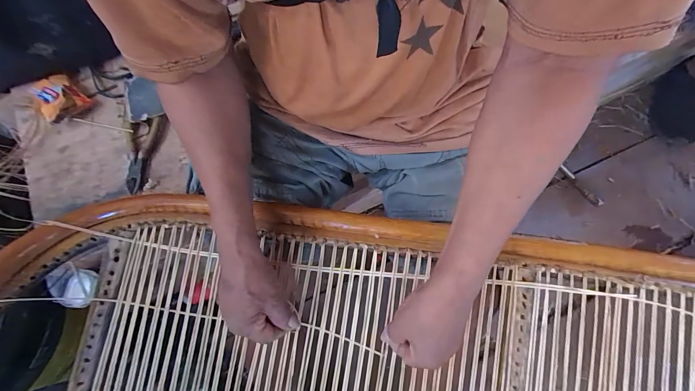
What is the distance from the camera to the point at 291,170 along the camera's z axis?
0.405m

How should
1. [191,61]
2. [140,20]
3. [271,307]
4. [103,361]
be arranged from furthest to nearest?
1. [103,361]
2. [271,307]
3. [191,61]
4. [140,20]

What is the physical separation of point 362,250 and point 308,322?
10.9 cm

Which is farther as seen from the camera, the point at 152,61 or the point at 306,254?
the point at 306,254

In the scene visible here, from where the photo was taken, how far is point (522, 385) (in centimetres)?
35.2

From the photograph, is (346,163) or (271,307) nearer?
(271,307)

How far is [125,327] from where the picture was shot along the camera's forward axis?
37.6cm

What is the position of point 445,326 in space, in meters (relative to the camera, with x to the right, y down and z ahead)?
(0.088, 0.118, 0.278)

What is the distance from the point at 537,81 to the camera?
0.794 feet

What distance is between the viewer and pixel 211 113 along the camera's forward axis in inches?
12.52

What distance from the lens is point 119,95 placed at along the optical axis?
56.8cm

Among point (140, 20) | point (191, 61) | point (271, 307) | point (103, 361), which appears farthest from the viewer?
point (103, 361)

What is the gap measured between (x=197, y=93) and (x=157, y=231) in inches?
7.64

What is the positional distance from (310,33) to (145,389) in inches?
17.36

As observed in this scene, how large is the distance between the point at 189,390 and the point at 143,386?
5.5 centimetres

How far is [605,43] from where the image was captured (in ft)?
0.685

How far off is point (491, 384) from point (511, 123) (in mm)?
295

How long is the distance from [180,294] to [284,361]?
154 millimetres

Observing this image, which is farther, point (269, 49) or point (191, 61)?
point (269, 49)

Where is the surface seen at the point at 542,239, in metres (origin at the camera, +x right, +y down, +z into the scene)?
(0.236, 0.054, 0.374)

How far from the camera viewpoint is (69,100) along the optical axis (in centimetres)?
53.4

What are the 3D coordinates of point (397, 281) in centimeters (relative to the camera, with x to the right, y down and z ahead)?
(6.0, 10.5, 37.7)

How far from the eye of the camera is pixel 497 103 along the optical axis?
264 millimetres
